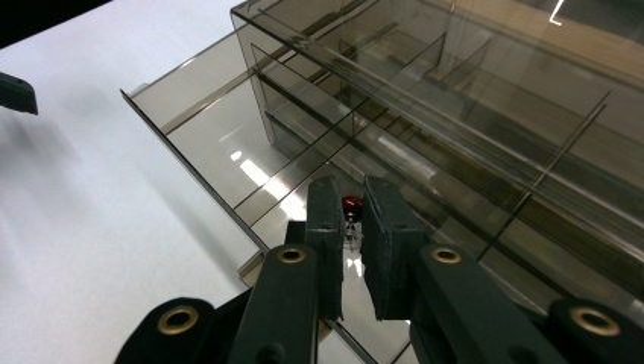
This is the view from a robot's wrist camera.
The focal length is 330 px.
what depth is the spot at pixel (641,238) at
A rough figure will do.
about 8 cm
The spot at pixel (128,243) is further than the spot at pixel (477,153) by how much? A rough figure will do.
about 11 cm
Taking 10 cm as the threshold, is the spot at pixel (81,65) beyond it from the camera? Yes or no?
yes
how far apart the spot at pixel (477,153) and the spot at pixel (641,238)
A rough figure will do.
about 4 cm
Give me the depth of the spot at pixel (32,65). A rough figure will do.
about 33 cm
